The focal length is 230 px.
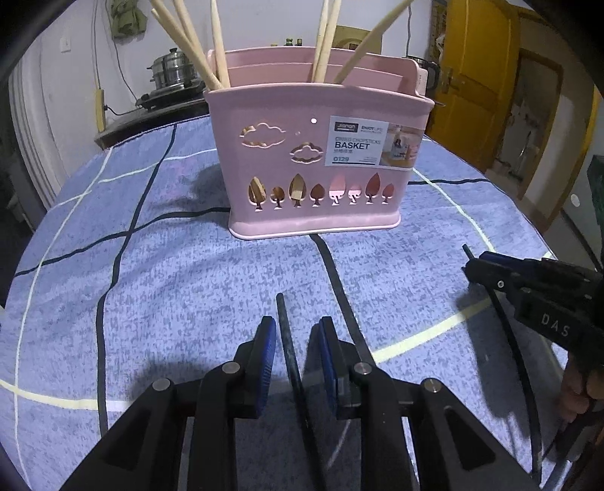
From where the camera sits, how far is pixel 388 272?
0.497 ft

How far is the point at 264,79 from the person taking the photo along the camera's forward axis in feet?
0.396

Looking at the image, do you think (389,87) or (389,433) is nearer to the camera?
(389,433)

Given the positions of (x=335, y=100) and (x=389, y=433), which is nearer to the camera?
(x=389, y=433)

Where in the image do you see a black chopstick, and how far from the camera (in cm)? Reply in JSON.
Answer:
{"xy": [286, 332], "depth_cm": 12.4}

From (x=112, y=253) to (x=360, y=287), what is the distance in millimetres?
205

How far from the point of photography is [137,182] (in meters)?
0.232

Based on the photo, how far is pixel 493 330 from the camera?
11.9 cm

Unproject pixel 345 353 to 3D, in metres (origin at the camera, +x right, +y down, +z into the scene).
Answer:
(0.019, 0.037, 0.089)

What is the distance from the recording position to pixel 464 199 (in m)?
0.221

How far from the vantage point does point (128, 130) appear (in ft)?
2.516

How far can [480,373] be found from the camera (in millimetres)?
102

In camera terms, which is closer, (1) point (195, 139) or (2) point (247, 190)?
(2) point (247, 190)

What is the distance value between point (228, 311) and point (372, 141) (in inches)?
5.37

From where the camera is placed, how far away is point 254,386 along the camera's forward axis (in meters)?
0.071

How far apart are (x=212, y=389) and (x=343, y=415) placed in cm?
4.4

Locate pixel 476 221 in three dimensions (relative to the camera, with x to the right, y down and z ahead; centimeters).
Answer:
(19.2, -4.6, 19.5)

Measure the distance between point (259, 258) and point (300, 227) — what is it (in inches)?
1.57
